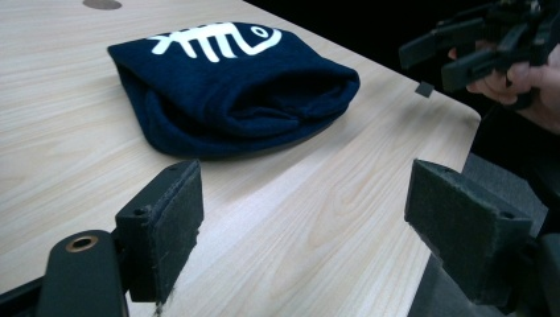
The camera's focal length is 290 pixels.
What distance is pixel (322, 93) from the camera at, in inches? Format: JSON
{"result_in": 11.0}
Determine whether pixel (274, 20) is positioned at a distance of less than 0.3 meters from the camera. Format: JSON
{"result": false}
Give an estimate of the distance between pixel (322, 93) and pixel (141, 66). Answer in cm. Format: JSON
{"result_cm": 16.2}
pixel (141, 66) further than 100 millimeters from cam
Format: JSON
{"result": true}
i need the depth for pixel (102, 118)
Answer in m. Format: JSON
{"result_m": 0.242}
